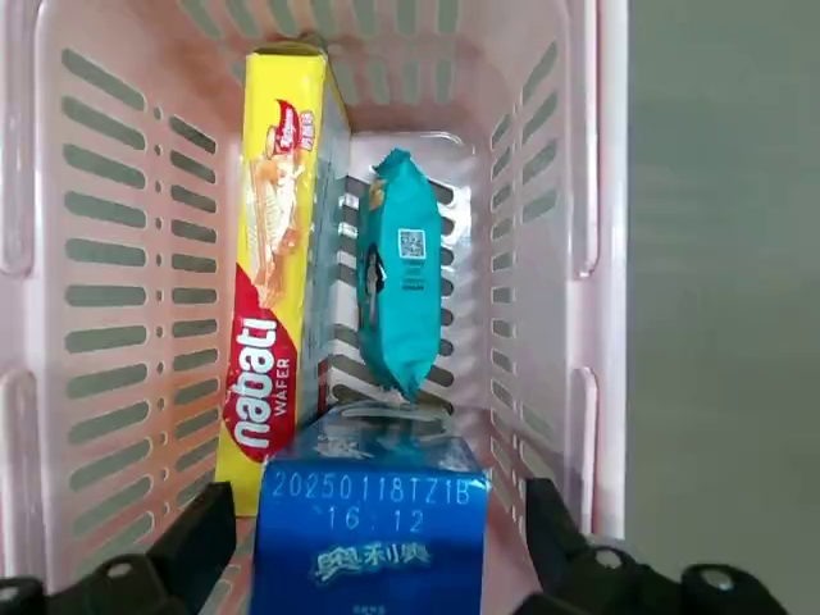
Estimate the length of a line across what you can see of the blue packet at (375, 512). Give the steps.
Real span ~ 5.7 cm
Opposite edges: (260, 504), (484, 521)
Apparent span = sqrt((484 - 260)**2 + (521 - 504)**2) = 225 px
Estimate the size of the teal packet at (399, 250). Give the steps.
Real span ~ 12.1 cm
Opposite edges: (399, 150), (399, 391)
Apparent span = 391 - 150 = 241 px
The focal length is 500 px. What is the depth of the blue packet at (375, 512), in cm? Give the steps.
Distance from the camera = focal length * real span / apparent span = 500 * 5.7 / 225 = 12.7 cm
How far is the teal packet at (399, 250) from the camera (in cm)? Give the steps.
Distance from the camera = focal length * real span / apparent span = 500 * 12.1 / 241 = 25.1 cm
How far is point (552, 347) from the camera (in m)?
0.17
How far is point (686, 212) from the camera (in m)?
0.29
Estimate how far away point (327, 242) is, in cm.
24.8
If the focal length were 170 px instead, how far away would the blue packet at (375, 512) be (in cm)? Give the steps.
Distance from the camera = focal length * real span / apparent span = 170 * 5.7 / 225 = 4.3 cm
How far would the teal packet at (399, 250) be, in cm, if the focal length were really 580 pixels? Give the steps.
Distance from the camera = focal length * real span / apparent span = 580 * 12.1 / 241 = 29.1 cm
